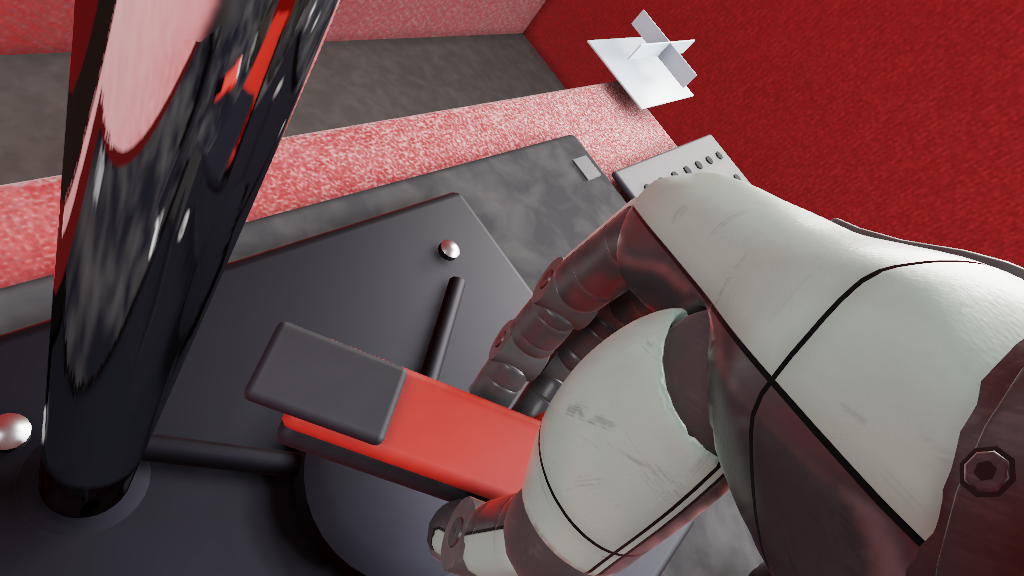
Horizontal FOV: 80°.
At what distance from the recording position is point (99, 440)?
23.8 cm

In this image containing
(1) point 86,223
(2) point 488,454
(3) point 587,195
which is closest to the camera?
(1) point 86,223

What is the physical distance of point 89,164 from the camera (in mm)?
128

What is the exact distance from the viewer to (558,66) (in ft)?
7.996

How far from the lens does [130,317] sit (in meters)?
0.168

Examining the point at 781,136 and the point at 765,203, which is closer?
the point at 765,203

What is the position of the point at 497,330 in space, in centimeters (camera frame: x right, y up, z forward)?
(-1.3, -3.8, 55.5)

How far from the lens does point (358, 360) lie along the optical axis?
0.161 metres

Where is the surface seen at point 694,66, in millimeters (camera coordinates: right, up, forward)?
(630, 765, 2118)

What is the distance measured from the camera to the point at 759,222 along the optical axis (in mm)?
94

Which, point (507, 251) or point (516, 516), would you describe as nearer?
point (516, 516)

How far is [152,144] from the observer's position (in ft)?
0.391

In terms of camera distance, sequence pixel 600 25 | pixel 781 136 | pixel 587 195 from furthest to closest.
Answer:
pixel 600 25 > pixel 781 136 > pixel 587 195

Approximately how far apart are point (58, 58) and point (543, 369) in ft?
5.044

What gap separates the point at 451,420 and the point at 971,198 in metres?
2.107

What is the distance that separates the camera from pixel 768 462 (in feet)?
0.219

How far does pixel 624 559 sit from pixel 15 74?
1568 millimetres

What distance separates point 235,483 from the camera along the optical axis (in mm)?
372

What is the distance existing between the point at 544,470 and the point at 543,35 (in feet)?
8.370

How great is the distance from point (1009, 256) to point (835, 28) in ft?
2.716

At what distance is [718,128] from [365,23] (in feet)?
3.999

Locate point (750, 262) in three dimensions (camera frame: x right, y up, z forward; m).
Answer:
(0.033, 0.004, 0.085)
